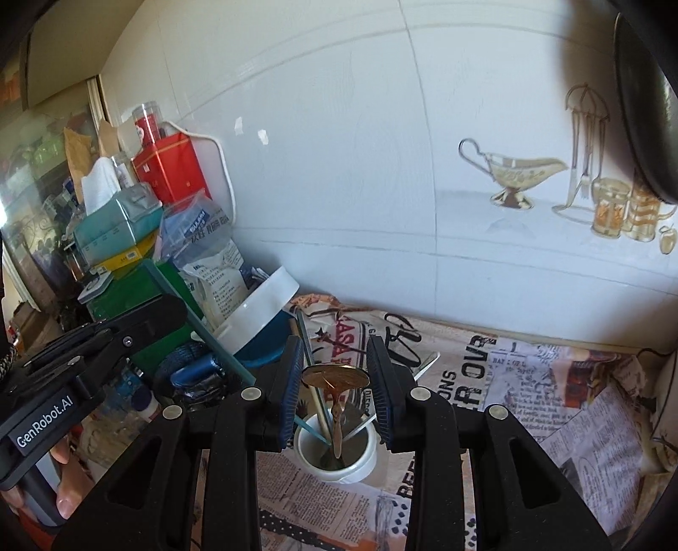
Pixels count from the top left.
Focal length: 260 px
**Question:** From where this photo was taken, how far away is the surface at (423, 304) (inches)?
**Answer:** 15.8

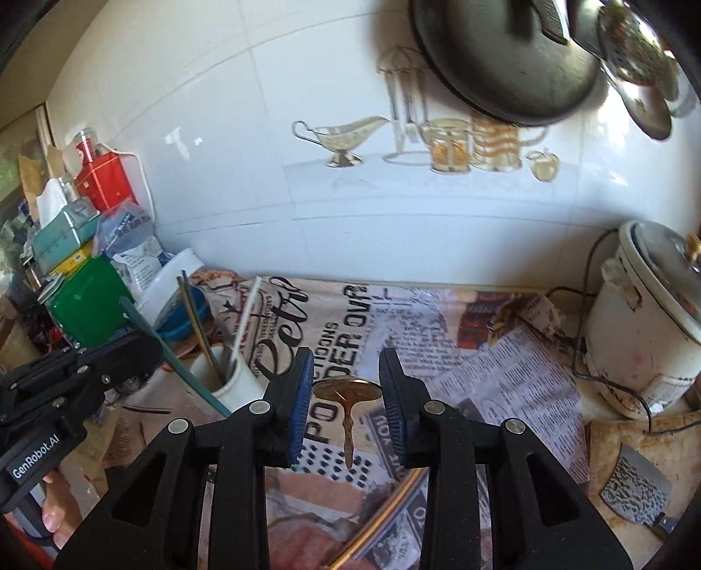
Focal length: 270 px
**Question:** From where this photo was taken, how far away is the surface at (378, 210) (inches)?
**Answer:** 15.1

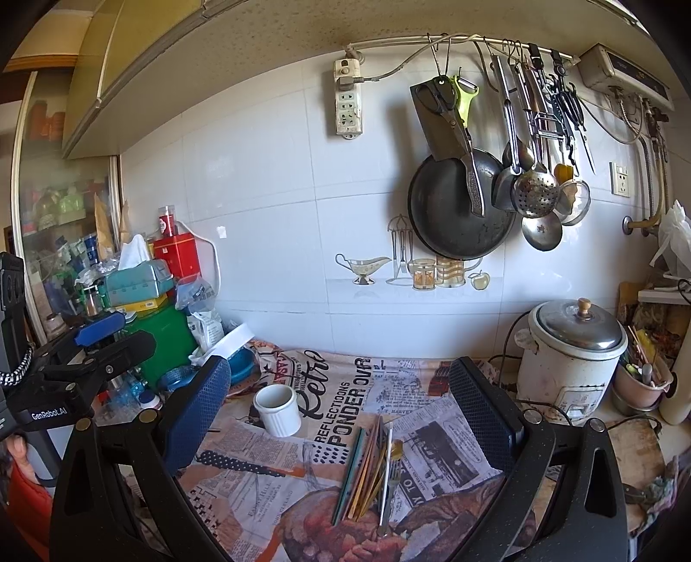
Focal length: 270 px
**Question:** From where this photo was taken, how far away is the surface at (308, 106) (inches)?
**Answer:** 21.1

